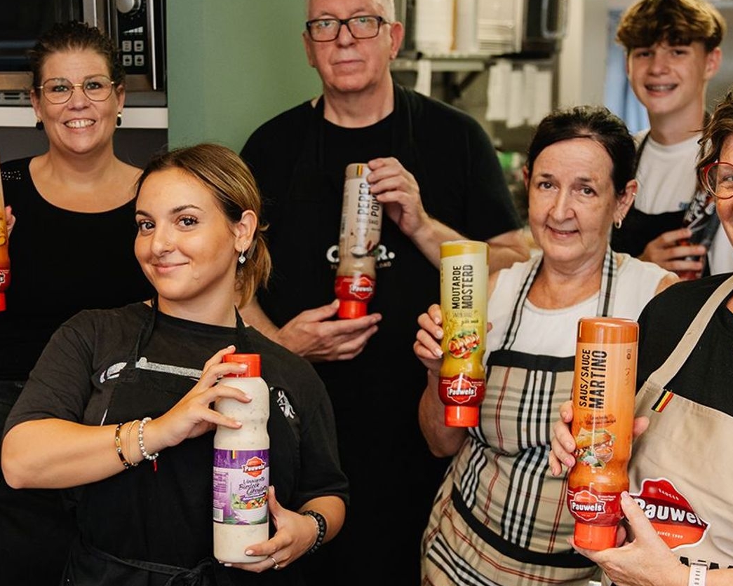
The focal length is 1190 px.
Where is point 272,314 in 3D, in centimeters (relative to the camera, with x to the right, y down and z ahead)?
(-21, 5, 266)

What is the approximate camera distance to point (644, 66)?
115 inches

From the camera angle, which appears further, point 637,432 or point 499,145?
point 499,145

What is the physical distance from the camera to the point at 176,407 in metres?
1.67

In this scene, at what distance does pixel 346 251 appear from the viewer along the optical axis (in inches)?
93.7

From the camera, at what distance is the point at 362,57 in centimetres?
255

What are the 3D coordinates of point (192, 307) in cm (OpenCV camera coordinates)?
(-28, 2, 188)

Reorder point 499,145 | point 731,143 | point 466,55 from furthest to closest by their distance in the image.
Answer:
1. point 499,145
2. point 466,55
3. point 731,143

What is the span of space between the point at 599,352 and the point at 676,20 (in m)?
1.57

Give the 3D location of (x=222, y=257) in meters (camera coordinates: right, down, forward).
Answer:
(-0.23, -0.06, 1.85)

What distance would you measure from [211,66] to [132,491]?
1.15 m

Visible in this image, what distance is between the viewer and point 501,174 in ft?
8.94

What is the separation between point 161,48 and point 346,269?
691 millimetres

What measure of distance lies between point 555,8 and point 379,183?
360 cm

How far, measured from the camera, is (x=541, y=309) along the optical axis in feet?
7.10

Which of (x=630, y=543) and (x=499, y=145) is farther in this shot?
(x=499, y=145)

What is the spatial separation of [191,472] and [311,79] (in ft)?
5.10

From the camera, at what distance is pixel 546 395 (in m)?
2.09

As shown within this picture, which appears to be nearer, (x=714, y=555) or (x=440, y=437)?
(x=714, y=555)

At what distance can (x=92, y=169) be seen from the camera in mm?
2432

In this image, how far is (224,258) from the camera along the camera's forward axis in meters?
1.86

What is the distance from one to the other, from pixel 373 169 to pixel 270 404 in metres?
0.69

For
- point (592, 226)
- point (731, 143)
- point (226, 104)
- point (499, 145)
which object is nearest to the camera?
point (731, 143)
